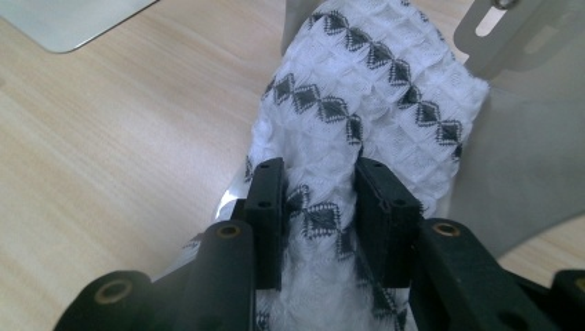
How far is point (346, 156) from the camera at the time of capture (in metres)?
0.088

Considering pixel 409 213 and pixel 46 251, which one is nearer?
pixel 409 213

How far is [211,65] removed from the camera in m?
0.152

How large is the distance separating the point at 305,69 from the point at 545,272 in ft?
0.405

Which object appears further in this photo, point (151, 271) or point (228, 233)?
point (151, 271)

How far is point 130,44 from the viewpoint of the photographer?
0.153 meters

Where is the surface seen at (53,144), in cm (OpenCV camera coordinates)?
(-9.9, -0.9, 12.3)

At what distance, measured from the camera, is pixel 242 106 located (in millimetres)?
141

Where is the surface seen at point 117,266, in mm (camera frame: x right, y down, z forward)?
(-61, 36, 104)

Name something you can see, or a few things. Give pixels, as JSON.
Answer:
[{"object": "white towel", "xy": [359, 104]}]

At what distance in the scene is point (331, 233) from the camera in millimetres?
77

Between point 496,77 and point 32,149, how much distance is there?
0.222 m

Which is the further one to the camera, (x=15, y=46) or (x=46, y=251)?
(x=15, y=46)

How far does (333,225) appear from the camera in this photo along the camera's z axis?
0.078 metres

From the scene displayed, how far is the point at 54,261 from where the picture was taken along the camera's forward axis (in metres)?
0.103

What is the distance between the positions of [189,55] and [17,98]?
0.077m

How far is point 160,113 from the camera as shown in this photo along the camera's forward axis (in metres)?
0.135

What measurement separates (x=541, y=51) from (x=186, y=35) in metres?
0.174
